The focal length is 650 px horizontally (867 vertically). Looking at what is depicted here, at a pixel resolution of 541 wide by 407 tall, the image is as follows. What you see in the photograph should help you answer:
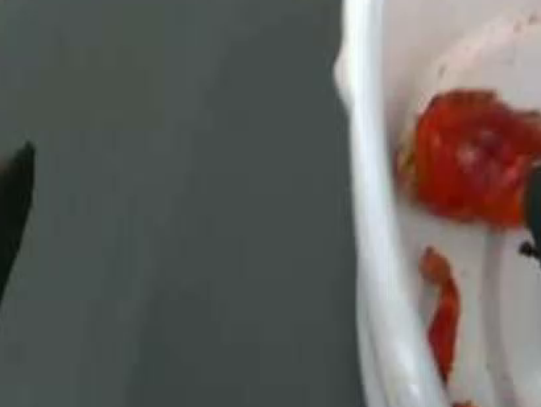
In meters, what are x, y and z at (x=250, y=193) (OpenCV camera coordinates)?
(-0.007, -0.003, 0.215)

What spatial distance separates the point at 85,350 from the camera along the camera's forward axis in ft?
0.606

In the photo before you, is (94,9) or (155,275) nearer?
(155,275)

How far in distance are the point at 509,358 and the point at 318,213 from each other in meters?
0.066

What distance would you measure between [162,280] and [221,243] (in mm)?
21

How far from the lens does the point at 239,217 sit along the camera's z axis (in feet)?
0.691

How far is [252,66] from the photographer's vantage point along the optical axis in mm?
233

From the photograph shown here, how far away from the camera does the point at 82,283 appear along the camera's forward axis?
0.192 metres

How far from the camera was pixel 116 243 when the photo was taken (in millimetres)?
199

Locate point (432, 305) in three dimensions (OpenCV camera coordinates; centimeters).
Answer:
(4.7, 2.2, 19.3)

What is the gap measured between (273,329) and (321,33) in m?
0.090

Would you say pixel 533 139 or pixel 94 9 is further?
pixel 94 9

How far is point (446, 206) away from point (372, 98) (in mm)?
85

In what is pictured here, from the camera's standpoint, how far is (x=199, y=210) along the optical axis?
0.686 feet

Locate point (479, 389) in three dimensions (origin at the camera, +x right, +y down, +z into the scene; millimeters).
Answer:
(59, 39, 188)

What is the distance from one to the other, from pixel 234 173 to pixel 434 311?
0.235 ft

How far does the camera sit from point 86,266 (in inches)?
7.67

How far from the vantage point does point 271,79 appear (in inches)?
9.13

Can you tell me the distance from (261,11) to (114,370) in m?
0.115

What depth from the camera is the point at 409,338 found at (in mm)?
103
